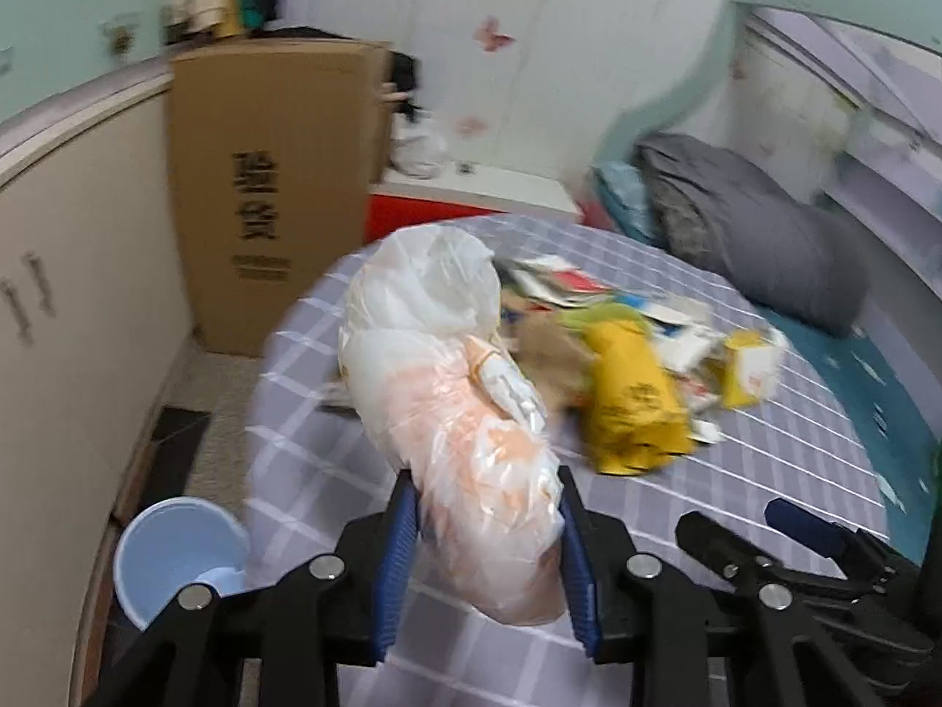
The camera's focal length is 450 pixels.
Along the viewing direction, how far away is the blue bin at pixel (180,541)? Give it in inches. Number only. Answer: 24.4
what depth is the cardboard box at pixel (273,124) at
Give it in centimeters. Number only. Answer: 72.8
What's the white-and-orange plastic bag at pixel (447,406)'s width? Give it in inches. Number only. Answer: 1.8
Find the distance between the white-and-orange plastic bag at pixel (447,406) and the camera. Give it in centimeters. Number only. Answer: 11.5
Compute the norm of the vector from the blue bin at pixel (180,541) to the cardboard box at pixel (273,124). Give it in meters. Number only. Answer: 0.813
